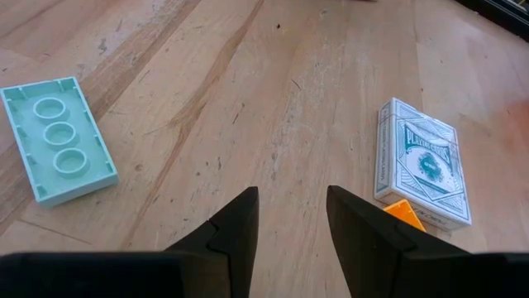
(1) The card pack at (423, 162) is the target. Which way does the mint block at (56, 138) have to move in the image to reach it, right or left?
(A) left (B) right
Solution: B
(2) Does moving the card pack at (423, 162) to where the mint block at (56, 138) is mean moving it farther from the camera or closer to the camera?
(A) closer (B) farther
Solution: A
(3) Should the gripper be moved down or up in the picture so that it moves away from the mint block at (56, 138)?
(A) down (B) up
Solution: A
